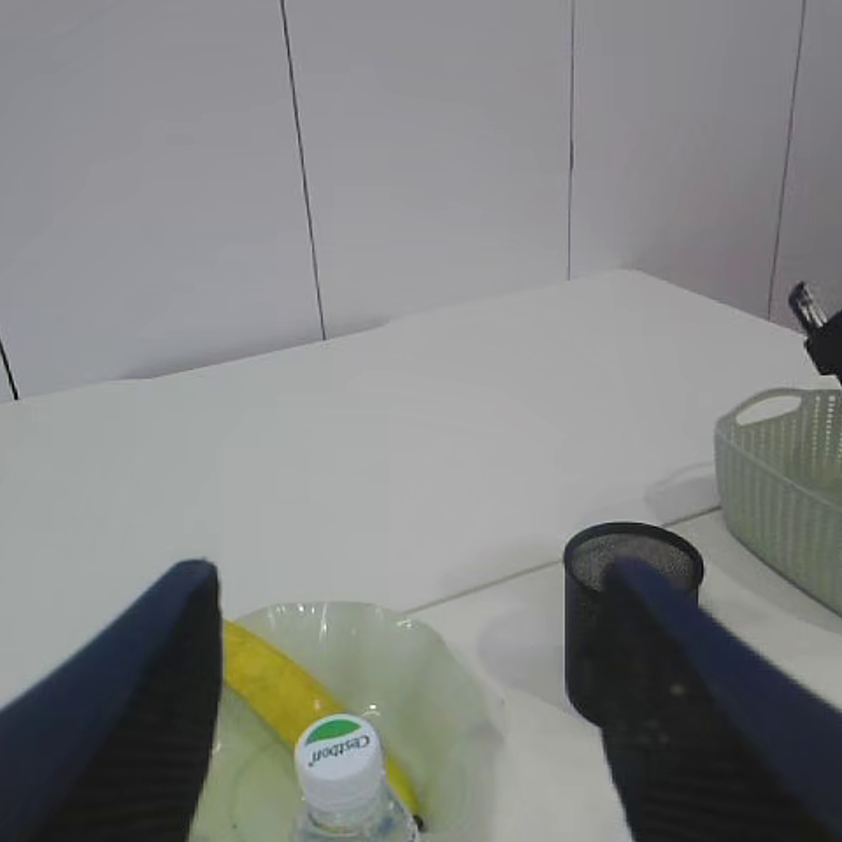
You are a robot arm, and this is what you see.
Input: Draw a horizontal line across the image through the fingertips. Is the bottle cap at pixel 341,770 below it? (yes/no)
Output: Yes
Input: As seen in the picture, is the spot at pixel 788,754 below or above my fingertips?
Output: Below
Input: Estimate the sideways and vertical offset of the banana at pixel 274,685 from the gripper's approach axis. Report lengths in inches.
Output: 3.0 in left and 11.3 in down
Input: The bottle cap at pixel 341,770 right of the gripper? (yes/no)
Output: No
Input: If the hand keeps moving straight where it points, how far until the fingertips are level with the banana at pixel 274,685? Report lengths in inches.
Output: Roughly 13.1 in
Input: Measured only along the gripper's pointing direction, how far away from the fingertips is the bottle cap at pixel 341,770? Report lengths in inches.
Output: Roughly 5.6 in
